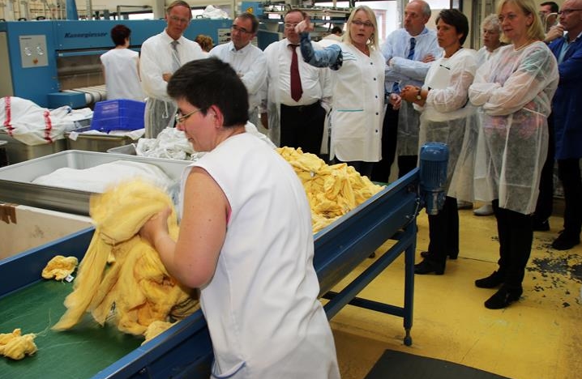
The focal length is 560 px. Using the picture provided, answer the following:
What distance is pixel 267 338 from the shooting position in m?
1.26

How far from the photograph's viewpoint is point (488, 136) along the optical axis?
290 centimetres

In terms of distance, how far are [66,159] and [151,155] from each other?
46 centimetres

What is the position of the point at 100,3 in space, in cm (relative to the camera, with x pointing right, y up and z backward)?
(-463, 453, -1361)

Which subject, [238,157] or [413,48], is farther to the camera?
[413,48]

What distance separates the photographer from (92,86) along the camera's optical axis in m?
5.80

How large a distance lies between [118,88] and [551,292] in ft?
13.4

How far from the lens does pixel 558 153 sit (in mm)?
3753

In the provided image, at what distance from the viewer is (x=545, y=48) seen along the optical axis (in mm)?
2687

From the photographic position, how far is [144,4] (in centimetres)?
1309

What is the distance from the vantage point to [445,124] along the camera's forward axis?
3.20 m

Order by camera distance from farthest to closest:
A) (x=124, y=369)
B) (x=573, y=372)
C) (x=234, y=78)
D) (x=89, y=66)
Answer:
(x=89, y=66), (x=573, y=372), (x=234, y=78), (x=124, y=369)

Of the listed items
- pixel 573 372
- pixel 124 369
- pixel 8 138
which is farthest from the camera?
pixel 8 138

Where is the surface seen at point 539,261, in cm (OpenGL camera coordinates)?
(159, -46, -359)

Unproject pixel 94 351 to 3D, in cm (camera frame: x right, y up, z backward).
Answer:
(-51, -42, -143)

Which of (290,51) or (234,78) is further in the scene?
(290,51)

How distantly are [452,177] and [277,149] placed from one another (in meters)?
1.10

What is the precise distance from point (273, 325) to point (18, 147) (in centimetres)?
342

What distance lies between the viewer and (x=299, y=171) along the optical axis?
2.53 metres

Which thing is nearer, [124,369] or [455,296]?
[124,369]

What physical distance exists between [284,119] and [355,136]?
0.87m

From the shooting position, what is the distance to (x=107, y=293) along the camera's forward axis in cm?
158

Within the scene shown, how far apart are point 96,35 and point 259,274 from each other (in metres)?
4.91
